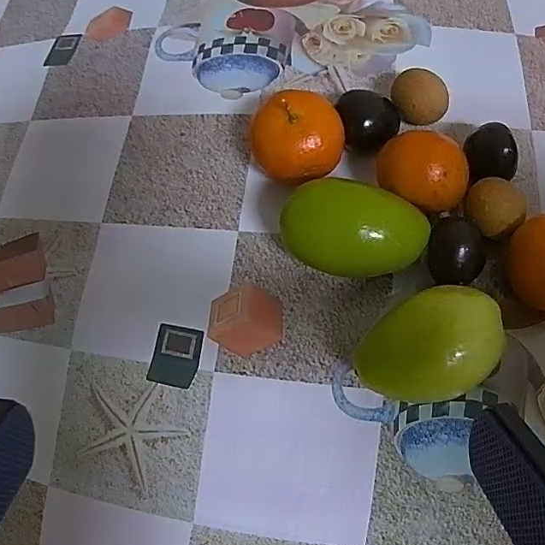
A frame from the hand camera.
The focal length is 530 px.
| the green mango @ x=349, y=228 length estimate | 2.1 in. |
